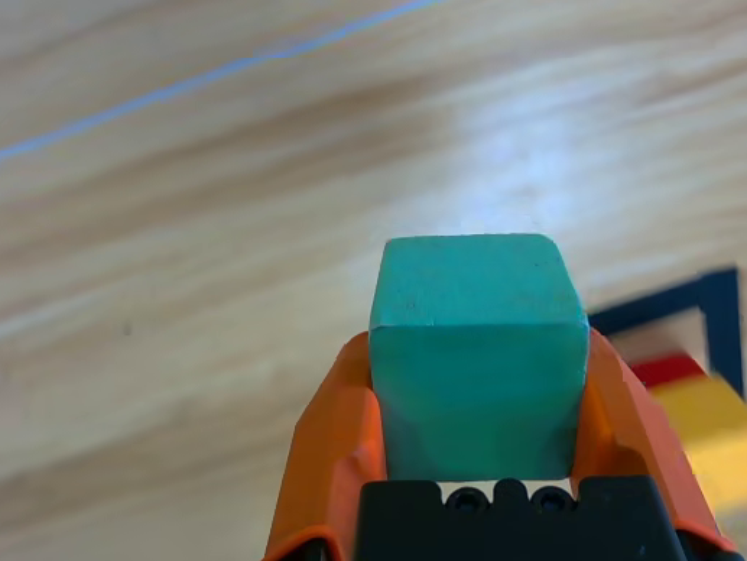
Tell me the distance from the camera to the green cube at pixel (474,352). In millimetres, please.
From where the picture was taken, the green cube at pixel (474,352) is about 109 millimeters away.

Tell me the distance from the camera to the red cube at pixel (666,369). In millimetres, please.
From where the picture was taken, the red cube at pixel (666,369) is about 284 millimeters away.

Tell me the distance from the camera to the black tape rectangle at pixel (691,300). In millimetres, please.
From where the picture was taken, the black tape rectangle at pixel (691,300) is about 280 millimeters away.

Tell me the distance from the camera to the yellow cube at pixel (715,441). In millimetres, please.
From where the picture was taken, the yellow cube at pixel (715,441) is about 223 millimeters away.

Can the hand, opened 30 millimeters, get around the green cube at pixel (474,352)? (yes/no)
no

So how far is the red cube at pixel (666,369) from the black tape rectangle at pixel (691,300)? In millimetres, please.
The estimated distance from the black tape rectangle at pixel (691,300) to the red cube at pixel (666,369) is 36 millimeters.

